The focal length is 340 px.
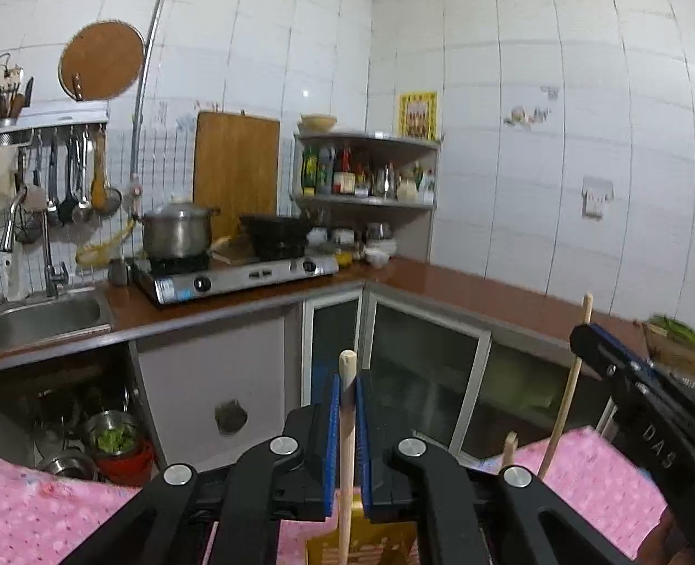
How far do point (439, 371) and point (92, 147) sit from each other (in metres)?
1.565

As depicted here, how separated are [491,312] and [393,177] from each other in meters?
0.857

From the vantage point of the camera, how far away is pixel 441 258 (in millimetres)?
1763

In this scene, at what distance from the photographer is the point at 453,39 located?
1448 millimetres

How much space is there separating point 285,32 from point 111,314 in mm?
1554

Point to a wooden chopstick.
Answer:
(345, 475)

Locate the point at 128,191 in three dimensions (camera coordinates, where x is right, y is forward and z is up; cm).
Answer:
(-85.1, 109.4, 36.3)

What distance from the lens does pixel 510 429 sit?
1043 millimetres

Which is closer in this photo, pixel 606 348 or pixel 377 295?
pixel 606 348

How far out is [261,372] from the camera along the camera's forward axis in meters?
1.186

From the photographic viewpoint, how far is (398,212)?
188.1cm

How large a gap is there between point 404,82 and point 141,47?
1413 mm

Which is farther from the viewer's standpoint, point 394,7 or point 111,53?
point 394,7

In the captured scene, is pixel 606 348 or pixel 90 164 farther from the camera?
pixel 90 164

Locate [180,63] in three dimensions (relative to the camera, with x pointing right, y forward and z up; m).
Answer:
(-0.709, 1.100, 0.947)

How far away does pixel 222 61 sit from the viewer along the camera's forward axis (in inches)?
48.71

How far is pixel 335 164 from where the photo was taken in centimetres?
163.2

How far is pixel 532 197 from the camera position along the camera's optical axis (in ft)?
4.475
